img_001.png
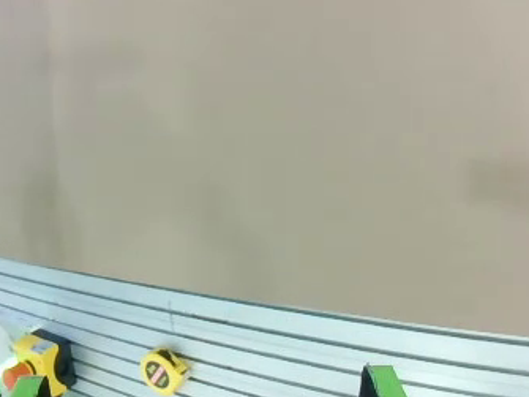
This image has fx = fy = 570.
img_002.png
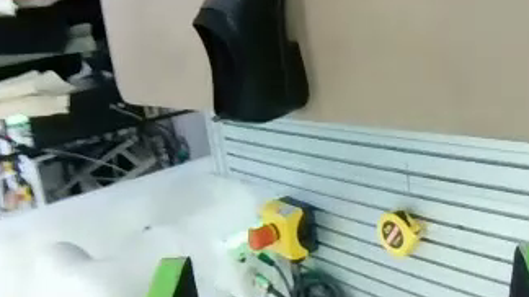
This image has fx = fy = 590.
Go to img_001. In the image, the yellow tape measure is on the left.
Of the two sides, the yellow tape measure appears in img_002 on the right.
